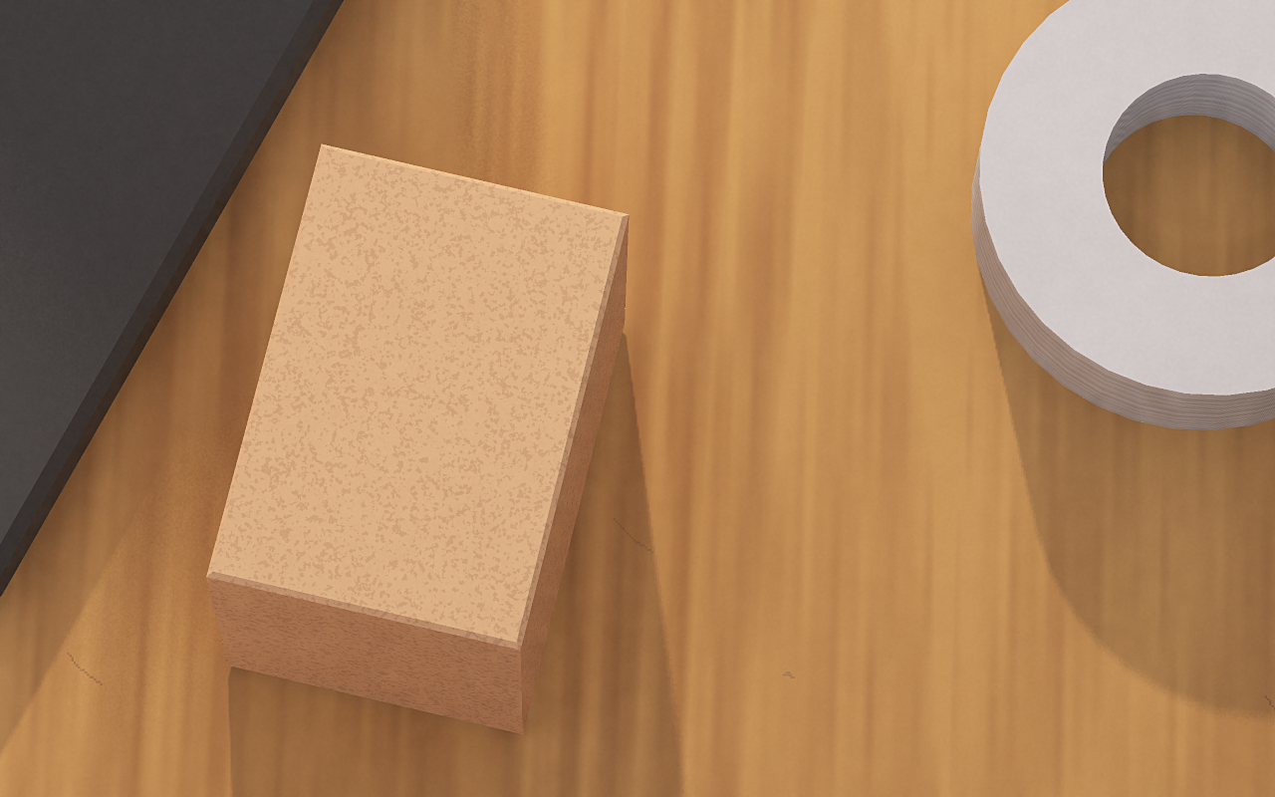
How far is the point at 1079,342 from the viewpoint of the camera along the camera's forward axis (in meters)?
0.85

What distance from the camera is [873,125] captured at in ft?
2.87

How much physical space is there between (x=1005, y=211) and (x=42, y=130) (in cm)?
14.6

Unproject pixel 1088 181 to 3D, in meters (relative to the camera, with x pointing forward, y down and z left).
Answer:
(0.853, -0.032, -0.067)

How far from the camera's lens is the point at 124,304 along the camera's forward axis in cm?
85.3

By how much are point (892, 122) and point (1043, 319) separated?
0.05 meters

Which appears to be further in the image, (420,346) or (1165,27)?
(1165,27)

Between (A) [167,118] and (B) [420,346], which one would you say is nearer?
(B) [420,346]

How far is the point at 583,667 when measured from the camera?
851 millimetres

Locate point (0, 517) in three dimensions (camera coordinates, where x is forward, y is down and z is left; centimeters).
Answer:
(84.4, 1.8, 9.4)

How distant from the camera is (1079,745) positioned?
0.85m

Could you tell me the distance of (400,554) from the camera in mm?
799

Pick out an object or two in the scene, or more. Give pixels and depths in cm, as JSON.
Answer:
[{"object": "box", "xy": [420, 438], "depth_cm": 80.4}]

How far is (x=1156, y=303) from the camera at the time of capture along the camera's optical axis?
2.783 feet

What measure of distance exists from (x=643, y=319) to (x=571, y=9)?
0.168ft

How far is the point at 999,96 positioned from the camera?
85.7cm

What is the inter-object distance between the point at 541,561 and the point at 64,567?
9.1 centimetres

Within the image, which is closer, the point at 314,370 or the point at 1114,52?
the point at 314,370
